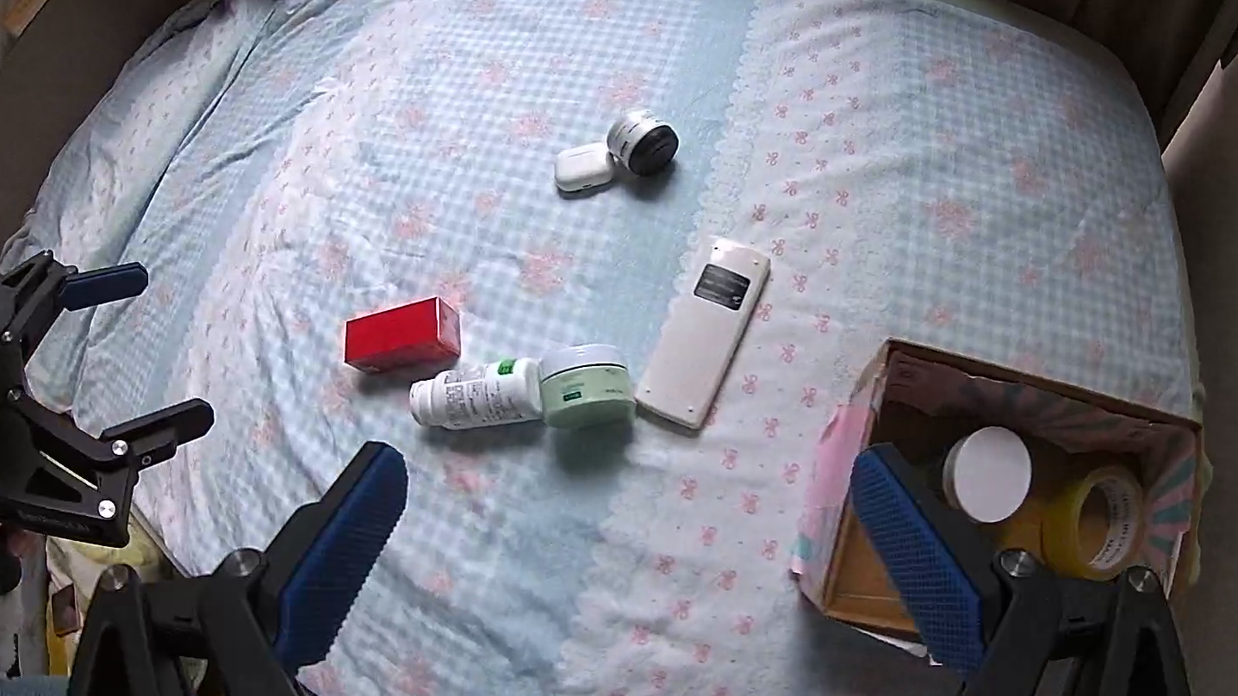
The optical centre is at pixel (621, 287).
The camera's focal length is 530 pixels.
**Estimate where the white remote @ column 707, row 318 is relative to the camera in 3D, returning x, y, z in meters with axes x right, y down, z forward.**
(0.065, 0.015, 0.414)

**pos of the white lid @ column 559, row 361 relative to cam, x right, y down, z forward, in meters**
(-0.046, 0.044, 0.372)

